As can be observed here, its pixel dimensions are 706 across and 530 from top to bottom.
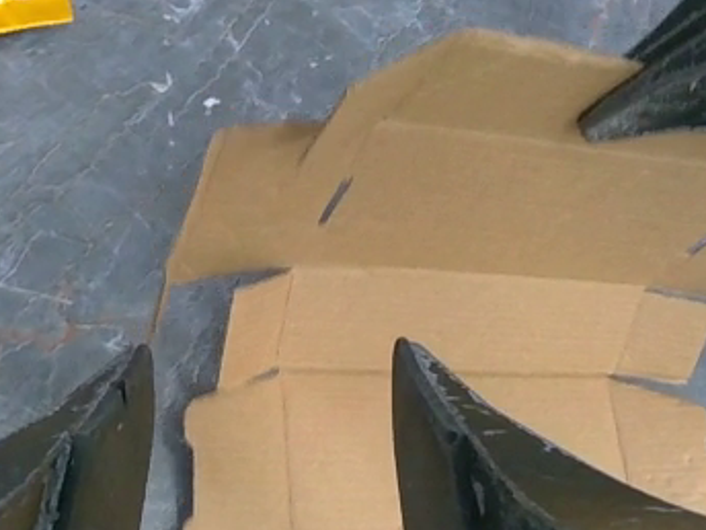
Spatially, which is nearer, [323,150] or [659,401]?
[323,150]

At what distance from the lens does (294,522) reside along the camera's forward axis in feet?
1.051

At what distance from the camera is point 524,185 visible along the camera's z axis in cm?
29.1

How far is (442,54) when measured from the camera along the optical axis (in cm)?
22.0

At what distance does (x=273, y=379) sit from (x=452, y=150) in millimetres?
128

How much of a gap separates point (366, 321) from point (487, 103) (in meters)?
0.125

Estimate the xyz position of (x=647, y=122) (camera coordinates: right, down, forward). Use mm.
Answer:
(89, -44, 253)

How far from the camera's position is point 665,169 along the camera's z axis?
29.7 centimetres

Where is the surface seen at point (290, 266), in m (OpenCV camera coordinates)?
(-0.025, 0.000, 0.316)

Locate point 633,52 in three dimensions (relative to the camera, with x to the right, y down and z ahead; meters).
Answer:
(0.081, -0.062, 0.241)

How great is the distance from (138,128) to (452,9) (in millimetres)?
213

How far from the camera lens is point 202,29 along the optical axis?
0.397m

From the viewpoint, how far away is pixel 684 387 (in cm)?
43.5

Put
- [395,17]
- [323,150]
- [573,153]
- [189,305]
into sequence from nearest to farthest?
[323,150], [573,153], [189,305], [395,17]

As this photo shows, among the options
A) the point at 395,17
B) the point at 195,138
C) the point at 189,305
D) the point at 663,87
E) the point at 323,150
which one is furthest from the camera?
the point at 395,17

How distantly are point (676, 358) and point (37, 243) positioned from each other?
30.3 cm

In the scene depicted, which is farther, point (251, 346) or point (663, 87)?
point (251, 346)

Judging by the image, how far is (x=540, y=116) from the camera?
0.842ft

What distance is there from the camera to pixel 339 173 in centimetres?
26.5

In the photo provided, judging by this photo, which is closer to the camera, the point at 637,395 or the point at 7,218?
the point at 7,218

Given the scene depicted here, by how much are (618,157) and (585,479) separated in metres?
0.216

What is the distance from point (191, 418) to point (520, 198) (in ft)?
0.495

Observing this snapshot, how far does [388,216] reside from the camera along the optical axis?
294mm
